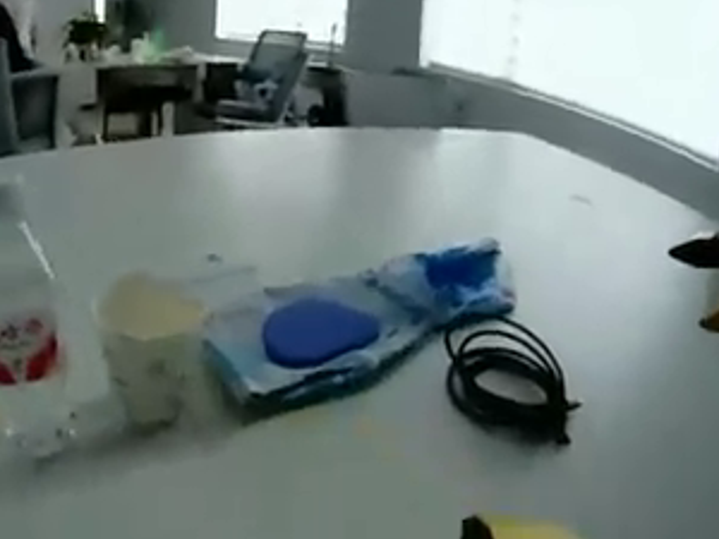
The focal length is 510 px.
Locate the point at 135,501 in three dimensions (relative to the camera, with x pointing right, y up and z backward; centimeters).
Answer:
(-12.4, -13.6, -25.3)

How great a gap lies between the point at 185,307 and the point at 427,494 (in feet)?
0.629

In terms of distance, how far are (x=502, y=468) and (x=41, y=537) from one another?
29.1cm

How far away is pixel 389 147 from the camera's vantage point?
0.993 m

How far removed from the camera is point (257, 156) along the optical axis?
0.854 m

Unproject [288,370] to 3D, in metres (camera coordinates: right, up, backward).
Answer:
(-0.051, -0.074, -0.366)

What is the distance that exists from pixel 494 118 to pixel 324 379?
232.9cm

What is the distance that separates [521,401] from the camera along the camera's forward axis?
38.5 cm

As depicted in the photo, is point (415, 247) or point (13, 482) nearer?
point (13, 482)

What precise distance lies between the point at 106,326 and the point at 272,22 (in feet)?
12.857

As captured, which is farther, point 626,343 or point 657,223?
point 657,223

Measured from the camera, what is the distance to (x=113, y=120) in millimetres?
2837

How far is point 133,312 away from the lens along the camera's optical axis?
290 millimetres

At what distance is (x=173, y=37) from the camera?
4.542 m

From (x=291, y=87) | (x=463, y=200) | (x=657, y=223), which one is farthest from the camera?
(x=291, y=87)

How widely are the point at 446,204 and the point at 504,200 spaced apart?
127mm

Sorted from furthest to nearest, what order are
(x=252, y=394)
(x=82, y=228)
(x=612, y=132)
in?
(x=612, y=132) → (x=82, y=228) → (x=252, y=394)

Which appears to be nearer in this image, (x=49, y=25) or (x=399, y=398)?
(x=399, y=398)

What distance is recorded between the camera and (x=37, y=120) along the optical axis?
1.449m

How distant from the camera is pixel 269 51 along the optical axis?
2758 millimetres

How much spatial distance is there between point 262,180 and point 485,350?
1.478 ft

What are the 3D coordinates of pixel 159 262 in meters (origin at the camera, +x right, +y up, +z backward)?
(-0.204, 0.008, -0.495)

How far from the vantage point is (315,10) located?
3.277 meters
